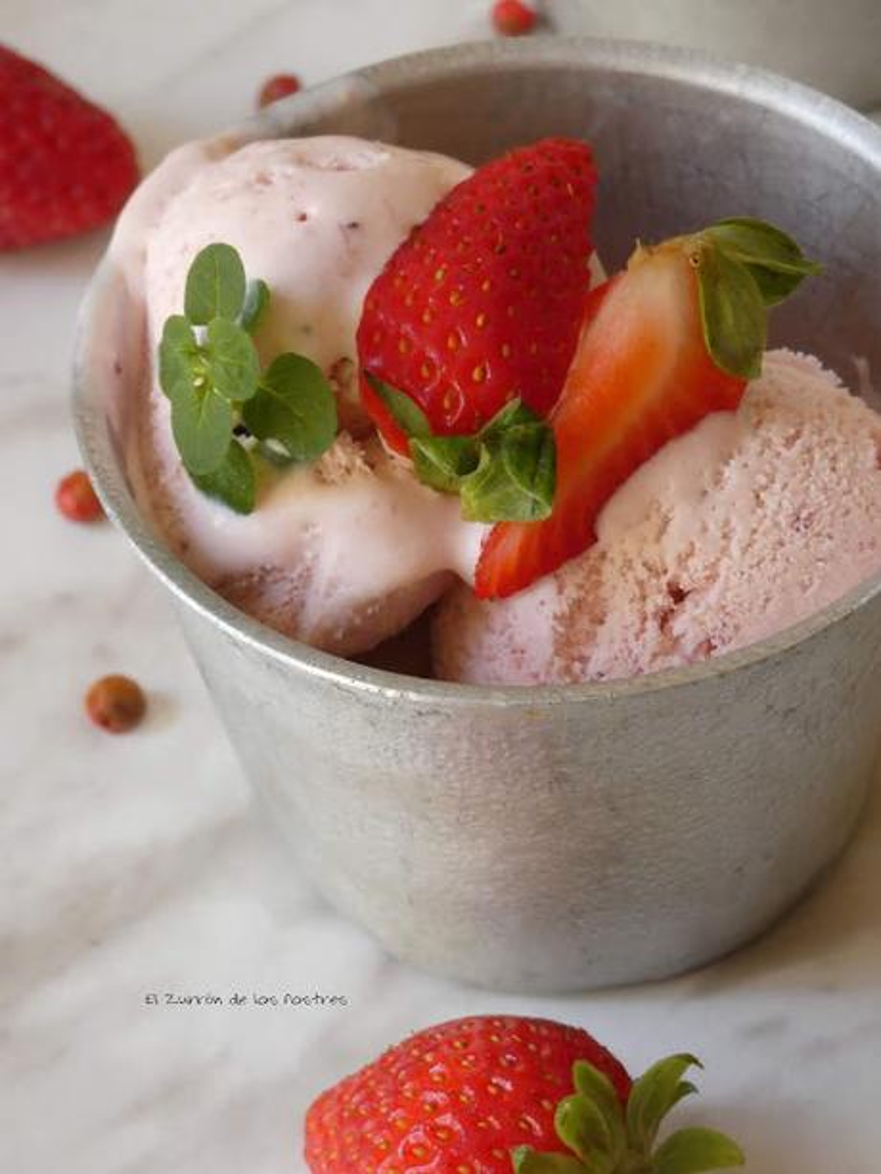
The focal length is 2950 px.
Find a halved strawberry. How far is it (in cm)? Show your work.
Pixel: (648, 380)
Edges: (487, 598), (763, 226)
Size in pixels = sqrt((763 - 487)^2 + (598 - 226)^2) = 463 px
True size ≈ 4.4 cm
Distance from the camera = focal length * true size / size in pixels = 2950 * 4.4 / 463 = 28.0 cm
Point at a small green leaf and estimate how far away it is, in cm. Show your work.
Pixel: (730, 315)
Edges: (711, 246), (747, 378)
Size in pixels = sqrt((747 - 711)^2 + (378 - 246)^2) = 137 px
True size ≈ 1.3 cm
Distance from the camera = focal length * true size / size in pixels = 2950 * 1.3 / 137 = 28.0 cm
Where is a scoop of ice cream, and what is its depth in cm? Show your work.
Pixel: (316, 280)
Edges: (267, 142), (336, 652)
Size in pixels = sqrt((336 - 267)^2 + (652 - 142)^2) = 515 px
True size ≈ 5.0 cm
Distance from the camera = focal length * true size / size in pixels = 2950 * 5.0 / 515 = 28.6 cm
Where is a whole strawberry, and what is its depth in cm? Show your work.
Pixel: (506, 1109)
Edges: (315, 1106), (740, 1151)
Size in pixels = sqrt((740 - 315)^2 + (1151 - 1106)^2) = 427 px
True size ≈ 4.0 cm
Distance from the camera = focal length * true size / size in pixels = 2950 * 4.0 / 427 = 27.6 cm
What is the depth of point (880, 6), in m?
0.375
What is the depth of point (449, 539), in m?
0.283
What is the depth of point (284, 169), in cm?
29.7
